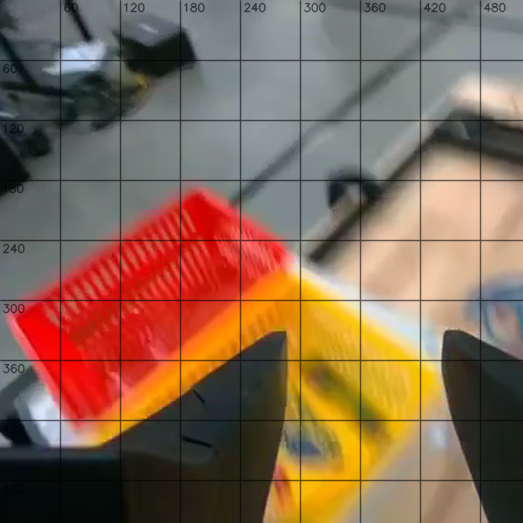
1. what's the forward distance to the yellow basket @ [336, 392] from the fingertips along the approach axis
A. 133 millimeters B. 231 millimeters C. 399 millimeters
A
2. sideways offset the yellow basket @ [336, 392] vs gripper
Left: 4 millimeters.
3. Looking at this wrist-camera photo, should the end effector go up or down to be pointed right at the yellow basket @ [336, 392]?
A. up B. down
B
